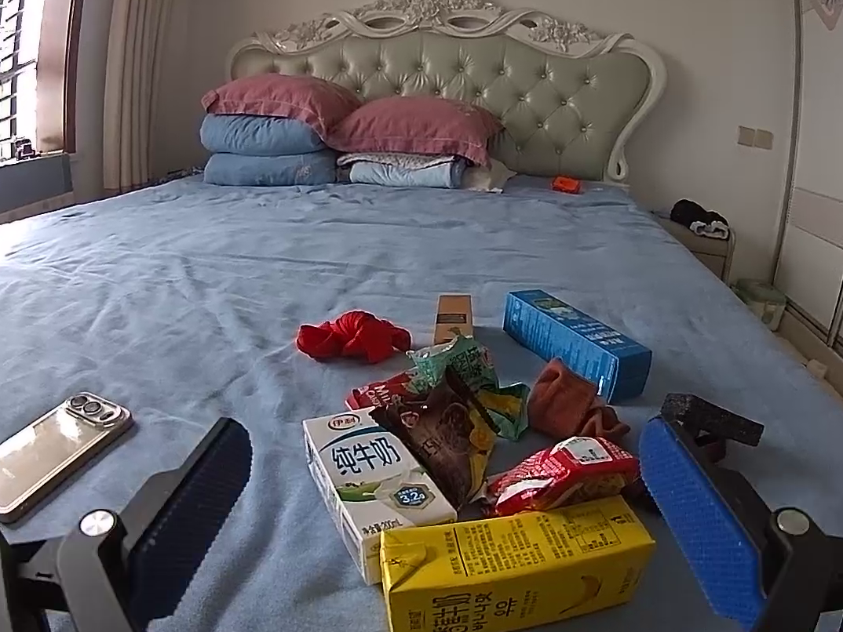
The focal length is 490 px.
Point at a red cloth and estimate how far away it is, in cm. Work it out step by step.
Position in the image: (363, 337)
Opposite edges: (298, 333), (411, 338)
Apparent span = √((411 − 298)² + (338 − 333)²) = 113 px
True span ≈ 11.1 cm
Depth = focal length × true span / apparent span = 490 × 11.1 / 113 = 48.1 cm
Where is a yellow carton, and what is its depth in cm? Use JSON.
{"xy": [476, 578], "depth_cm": 16.8}
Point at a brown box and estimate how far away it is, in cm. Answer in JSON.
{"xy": [454, 319], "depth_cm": 47.2}
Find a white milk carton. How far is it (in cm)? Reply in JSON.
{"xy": [371, 482], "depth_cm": 24.2}
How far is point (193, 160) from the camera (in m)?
2.33
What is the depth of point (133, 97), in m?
1.81
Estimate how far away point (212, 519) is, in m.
0.09
